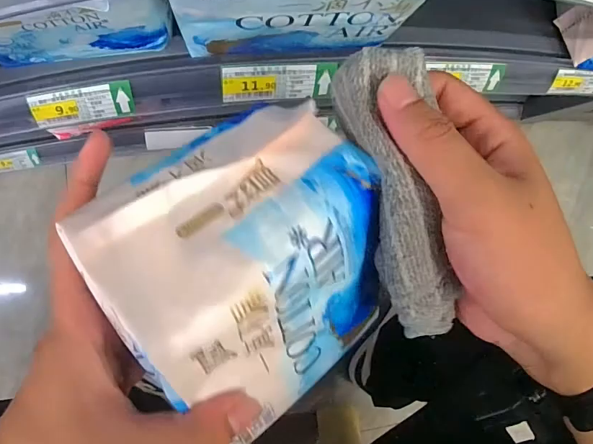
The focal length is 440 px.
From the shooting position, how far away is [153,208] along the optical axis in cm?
16.0

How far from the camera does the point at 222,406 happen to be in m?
0.17

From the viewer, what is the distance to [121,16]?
0.24m

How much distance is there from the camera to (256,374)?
184mm

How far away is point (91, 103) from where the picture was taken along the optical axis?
32.8 centimetres

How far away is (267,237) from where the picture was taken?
0.16 m

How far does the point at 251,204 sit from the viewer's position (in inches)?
6.54

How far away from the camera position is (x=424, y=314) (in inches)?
7.06

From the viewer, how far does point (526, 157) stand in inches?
7.02

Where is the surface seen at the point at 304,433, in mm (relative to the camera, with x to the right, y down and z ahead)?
(14, 357, 684)
